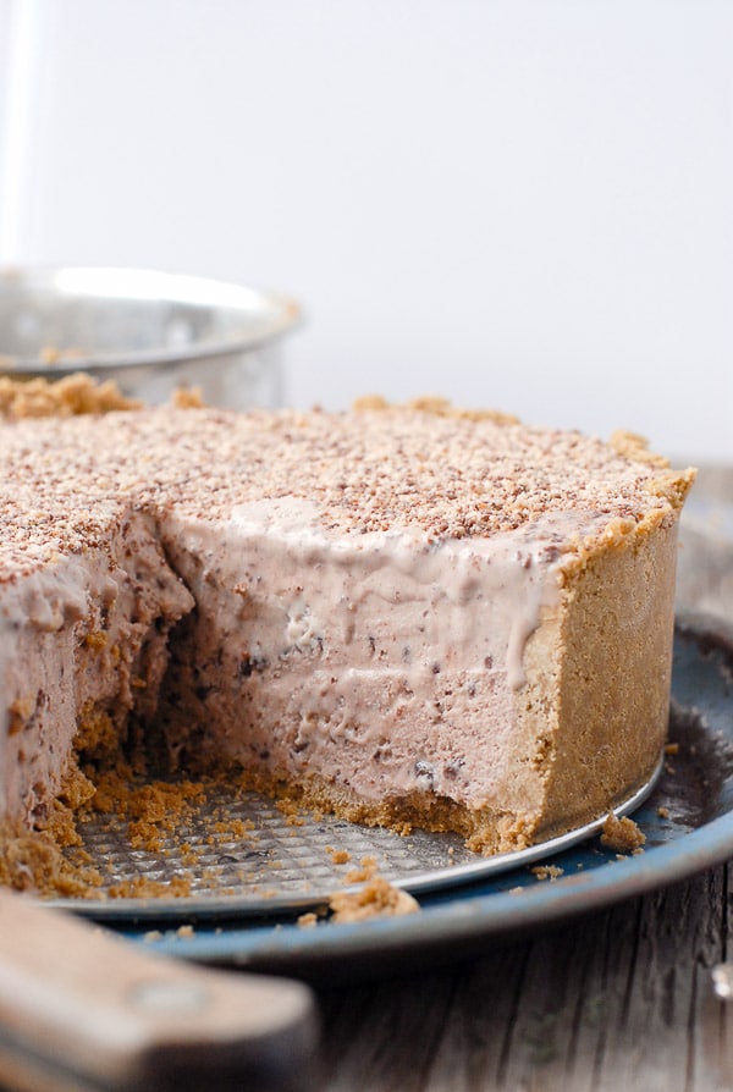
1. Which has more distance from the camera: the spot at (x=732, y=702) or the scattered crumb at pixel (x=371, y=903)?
The spot at (x=732, y=702)
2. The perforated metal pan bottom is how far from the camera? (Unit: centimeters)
About 54.5 centimetres
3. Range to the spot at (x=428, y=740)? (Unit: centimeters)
About 56.9 centimetres
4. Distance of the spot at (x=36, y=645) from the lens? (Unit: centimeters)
About 53.0 centimetres
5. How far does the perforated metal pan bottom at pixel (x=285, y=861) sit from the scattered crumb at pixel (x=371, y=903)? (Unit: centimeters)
About 5.8 centimetres
